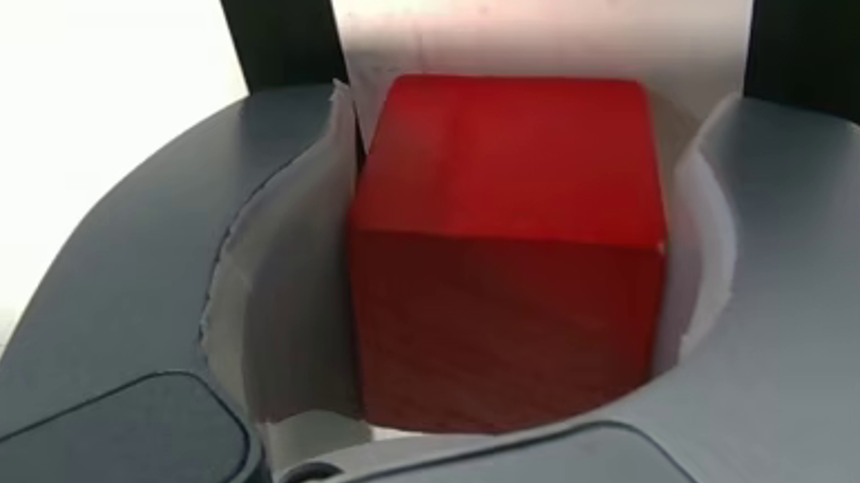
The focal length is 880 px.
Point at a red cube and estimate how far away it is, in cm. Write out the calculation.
Pixel: (508, 233)
Endpoints: (349, 253), (662, 253)
Size in the image = 662 − 349 = 313 px
Real size ≈ 3.9 cm
Depth = focal length × real size ÷ size in the image = 880 × 3.9 ÷ 313 = 11.0 cm
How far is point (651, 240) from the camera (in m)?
0.10
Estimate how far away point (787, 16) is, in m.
0.12
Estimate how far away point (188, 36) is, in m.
0.14
